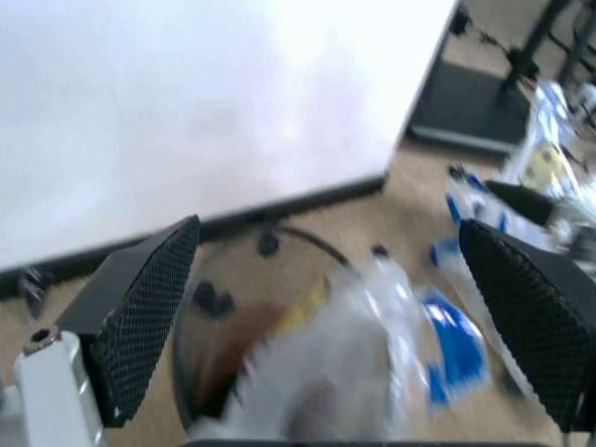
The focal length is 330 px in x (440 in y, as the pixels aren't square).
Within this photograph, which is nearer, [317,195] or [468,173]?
[317,195]

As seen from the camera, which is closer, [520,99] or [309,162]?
[309,162]

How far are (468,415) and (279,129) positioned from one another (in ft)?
1.845

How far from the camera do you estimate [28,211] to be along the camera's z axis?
0.483 meters

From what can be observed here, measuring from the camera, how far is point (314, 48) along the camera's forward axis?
56.1cm

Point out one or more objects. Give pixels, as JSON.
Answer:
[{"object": "bag", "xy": [371, 348]}]

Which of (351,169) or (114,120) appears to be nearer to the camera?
(114,120)

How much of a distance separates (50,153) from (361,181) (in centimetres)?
67.0

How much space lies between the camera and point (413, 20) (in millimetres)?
636

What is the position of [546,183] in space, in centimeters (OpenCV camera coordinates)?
(57.9, -6.9, 74.3)

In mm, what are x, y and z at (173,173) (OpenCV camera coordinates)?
(-215, -64, 569)

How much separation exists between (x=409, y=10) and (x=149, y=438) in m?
0.709

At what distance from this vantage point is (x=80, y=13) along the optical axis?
37.9 cm

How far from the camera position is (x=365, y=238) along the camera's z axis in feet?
2.725

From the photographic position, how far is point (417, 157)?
107.9 cm

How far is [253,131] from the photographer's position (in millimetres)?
602

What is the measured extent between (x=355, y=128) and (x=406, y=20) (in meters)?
0.192

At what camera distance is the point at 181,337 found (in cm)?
31.7
